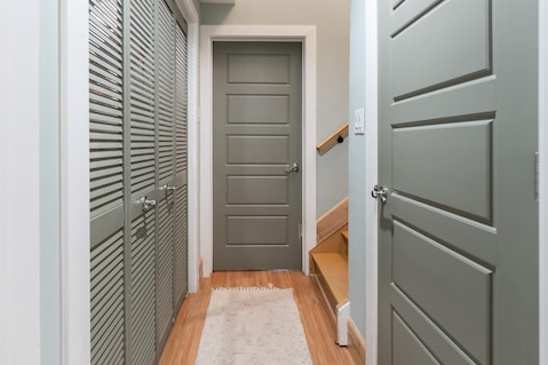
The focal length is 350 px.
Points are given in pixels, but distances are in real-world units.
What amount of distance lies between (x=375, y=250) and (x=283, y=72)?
2.05m

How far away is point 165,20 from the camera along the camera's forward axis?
73.4 inches

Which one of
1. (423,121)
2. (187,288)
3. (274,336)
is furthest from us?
(187,288)

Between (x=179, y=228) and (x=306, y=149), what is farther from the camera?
(x=306, y=149)

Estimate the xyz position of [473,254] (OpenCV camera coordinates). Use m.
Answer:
(0.49, 0.18, 0.90)

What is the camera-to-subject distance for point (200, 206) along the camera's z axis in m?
2.93

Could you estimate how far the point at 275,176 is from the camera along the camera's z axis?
3.18 m

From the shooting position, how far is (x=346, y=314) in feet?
6.56

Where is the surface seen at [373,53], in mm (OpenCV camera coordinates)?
(435, -569, 1545)

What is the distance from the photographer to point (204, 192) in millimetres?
2919

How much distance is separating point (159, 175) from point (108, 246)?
72 cm

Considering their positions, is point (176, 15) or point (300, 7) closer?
point (176, 15)

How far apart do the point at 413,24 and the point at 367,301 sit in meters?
1.16

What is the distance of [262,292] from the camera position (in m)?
2.77

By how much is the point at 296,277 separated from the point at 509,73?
258cm

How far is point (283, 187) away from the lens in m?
3.20

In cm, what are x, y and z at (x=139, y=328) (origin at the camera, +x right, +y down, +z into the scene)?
(-55, 59, 143)

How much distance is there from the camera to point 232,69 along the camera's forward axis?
3085mm

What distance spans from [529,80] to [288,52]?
262 centimetres

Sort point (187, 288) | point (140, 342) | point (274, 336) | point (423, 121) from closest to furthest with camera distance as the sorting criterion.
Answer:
point (423, 121) → point (140, 342) → point (274, 336) → point (187, 288)

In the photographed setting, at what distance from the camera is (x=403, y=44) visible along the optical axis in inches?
49.8

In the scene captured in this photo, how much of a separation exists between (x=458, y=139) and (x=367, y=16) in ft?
2.92
